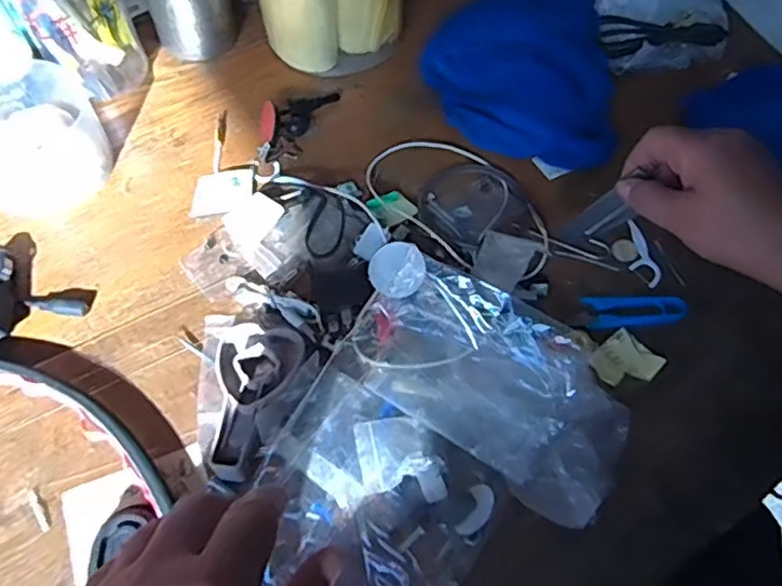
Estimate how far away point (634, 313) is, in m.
0.456
